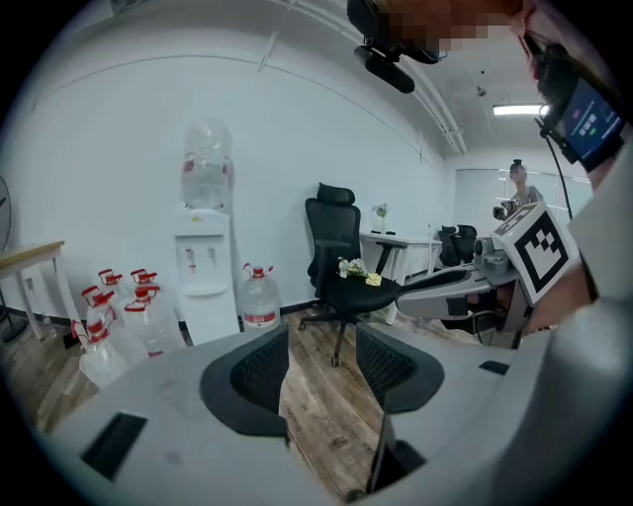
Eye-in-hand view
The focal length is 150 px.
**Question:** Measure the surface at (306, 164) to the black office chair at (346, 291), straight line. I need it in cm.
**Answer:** 96.4 centimetres

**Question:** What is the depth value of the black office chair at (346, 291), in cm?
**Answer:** 83.4 centimetres

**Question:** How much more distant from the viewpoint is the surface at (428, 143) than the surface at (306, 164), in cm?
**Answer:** 92.2 centimetres

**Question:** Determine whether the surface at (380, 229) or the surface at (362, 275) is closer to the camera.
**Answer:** The surface at (362, 275)

